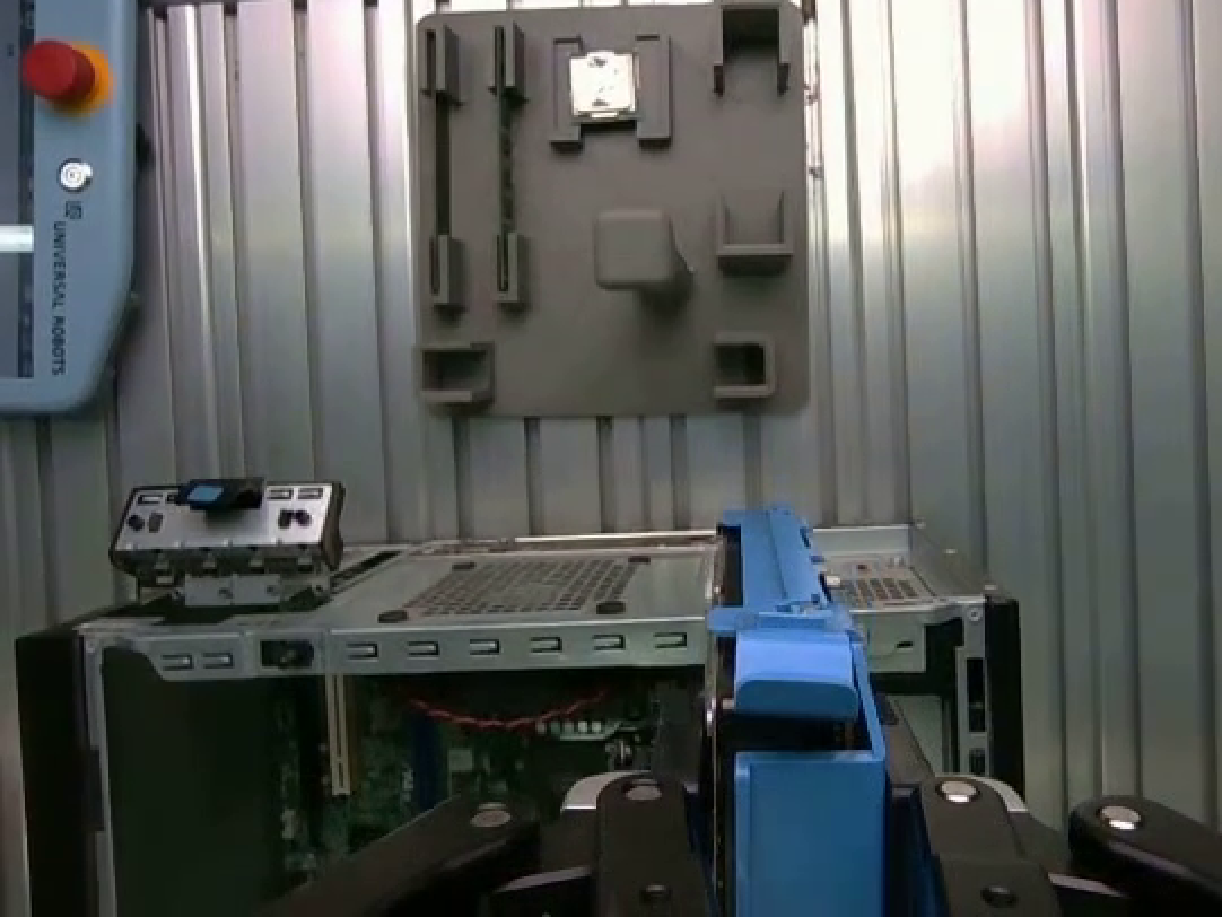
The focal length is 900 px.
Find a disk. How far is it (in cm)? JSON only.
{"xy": [780, 658], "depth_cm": 13.1}
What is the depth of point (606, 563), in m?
0.398
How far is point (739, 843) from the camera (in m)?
0.119
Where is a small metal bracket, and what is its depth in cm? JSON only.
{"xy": [224, 522], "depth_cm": 35.8}
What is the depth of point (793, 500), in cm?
47.6
